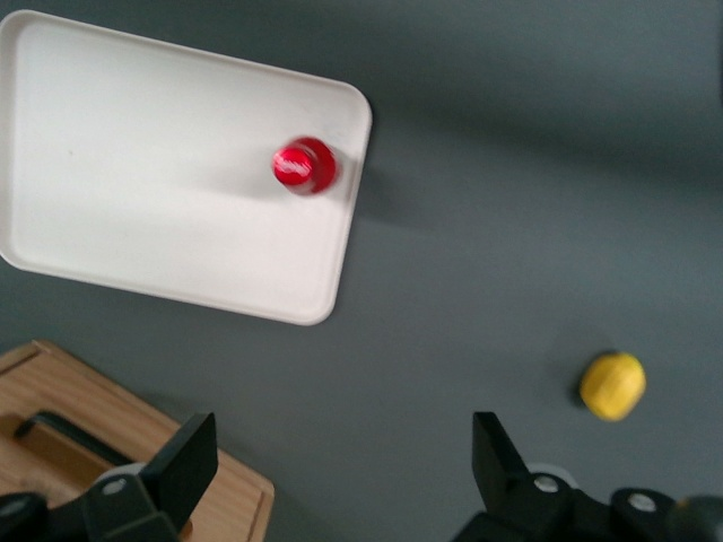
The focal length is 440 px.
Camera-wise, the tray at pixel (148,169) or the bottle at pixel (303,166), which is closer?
The bottle is the nearer one.
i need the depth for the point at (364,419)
54.6 centimeters.
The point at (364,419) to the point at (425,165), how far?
roughly 31.8 centimeters
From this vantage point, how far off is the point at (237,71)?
It's 45.0 centimeters away.
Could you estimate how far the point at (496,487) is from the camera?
It's 10.9 centimeters away.
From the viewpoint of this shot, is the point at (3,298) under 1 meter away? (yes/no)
yes
